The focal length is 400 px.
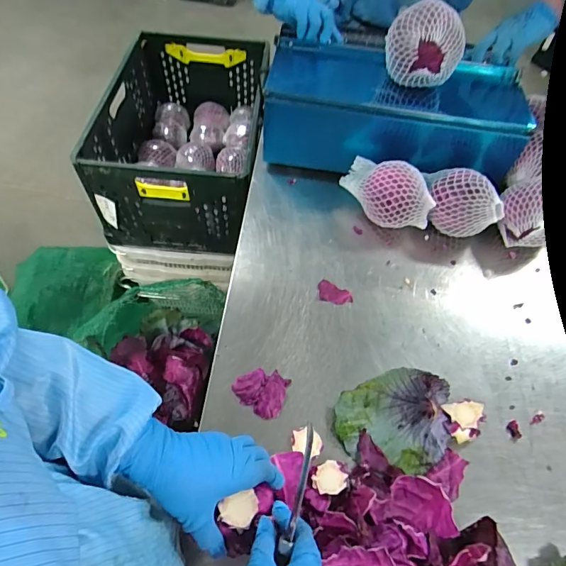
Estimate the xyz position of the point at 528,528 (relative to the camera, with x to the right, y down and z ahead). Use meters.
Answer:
(0.322, 0.322, 0.529)

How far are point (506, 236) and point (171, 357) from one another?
0.712 m

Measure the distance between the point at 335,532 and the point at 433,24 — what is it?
773 mm

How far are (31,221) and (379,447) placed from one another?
6.146ft

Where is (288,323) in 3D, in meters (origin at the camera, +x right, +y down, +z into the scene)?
(0.009, 0.066, 0.665)

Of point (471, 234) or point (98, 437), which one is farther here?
point (471, 234)

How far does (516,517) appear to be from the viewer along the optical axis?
535 millimetres

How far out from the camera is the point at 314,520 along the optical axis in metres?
0.501

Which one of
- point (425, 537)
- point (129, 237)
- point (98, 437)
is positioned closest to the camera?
point (98, 437)

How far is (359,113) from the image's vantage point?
2.439ft

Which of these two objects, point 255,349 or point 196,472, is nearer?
point 196,472

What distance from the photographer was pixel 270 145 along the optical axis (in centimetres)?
81.1

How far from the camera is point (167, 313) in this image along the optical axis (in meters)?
0.915

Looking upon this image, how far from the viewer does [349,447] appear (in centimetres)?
56.2

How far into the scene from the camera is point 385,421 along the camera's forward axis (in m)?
0.580

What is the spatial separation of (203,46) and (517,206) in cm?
104.3

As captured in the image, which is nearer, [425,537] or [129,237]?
[425,537]

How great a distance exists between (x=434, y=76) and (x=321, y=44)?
0.241m

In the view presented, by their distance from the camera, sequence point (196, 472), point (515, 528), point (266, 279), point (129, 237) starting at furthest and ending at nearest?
1. point (129, 237)
2. point (266, 279)
3. point (515, 528)
4. point (196, 472)

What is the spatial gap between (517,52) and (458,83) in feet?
0.373

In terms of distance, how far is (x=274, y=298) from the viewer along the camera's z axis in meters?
0.689

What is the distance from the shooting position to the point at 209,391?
0.601 metres

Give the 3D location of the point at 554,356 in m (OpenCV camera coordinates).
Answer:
(0.448, 0.121, 0.664)
